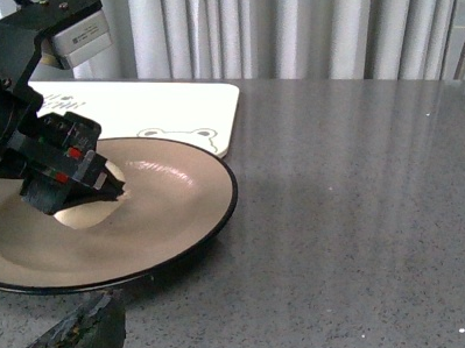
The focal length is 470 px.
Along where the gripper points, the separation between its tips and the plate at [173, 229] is 0.236 meters.
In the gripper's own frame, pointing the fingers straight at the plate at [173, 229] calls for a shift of 0.083 meters to the left and 0.139 meters down.
